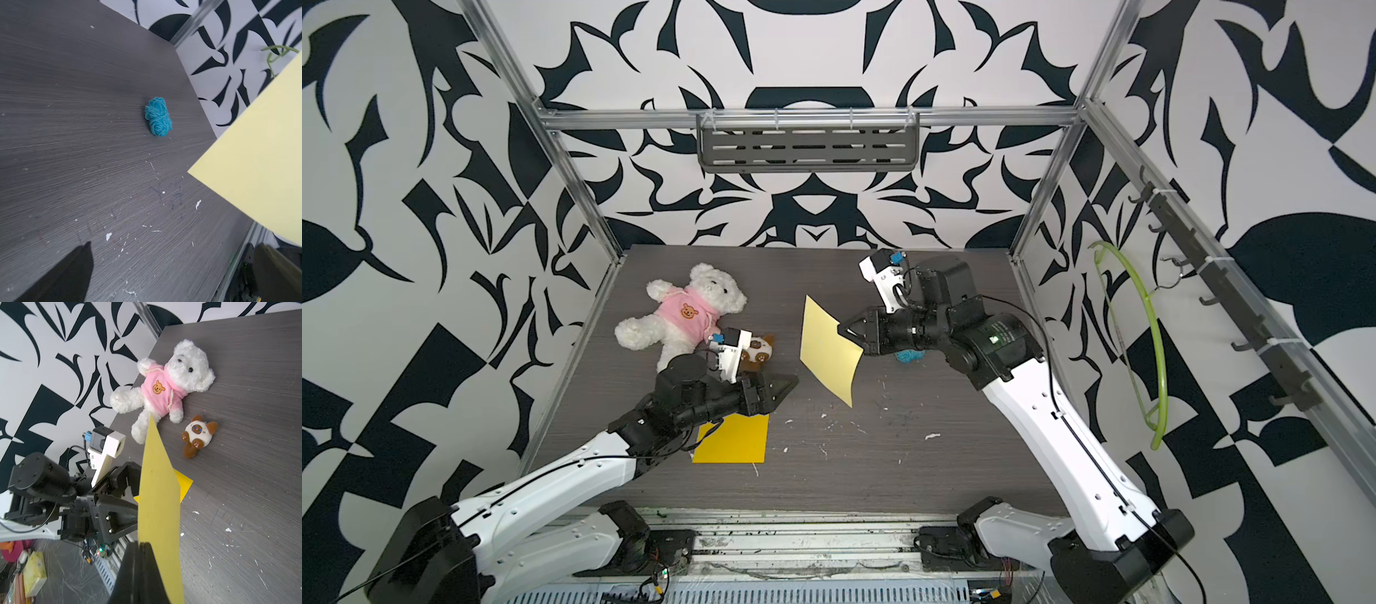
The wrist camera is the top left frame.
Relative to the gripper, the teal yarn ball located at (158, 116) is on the left.
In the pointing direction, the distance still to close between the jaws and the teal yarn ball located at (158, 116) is 33.8 cm.
